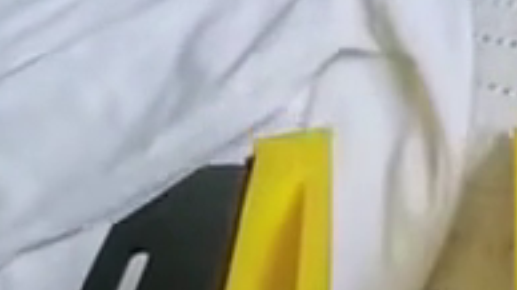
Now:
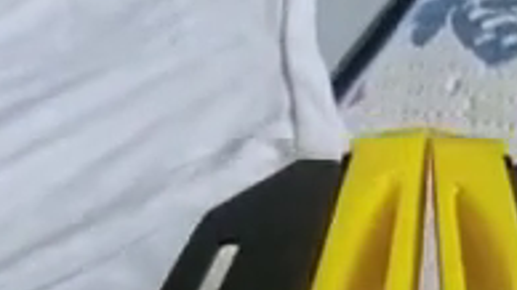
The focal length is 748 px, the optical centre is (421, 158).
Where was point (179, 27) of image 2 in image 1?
out of view
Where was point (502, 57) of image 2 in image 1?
out of view
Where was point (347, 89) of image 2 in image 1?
out of view
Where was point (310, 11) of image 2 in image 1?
out of view
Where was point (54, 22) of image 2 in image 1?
out of view
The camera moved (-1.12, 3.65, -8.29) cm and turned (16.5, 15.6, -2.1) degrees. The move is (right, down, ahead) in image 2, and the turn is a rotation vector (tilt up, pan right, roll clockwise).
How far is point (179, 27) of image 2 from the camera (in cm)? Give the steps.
In image 1: out of view, so can't triangulate
Depth ≈ 44.5 cm
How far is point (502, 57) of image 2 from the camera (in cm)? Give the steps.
In image 1: out of view, so can't triangulate
Depth ≈ 39.9 cm
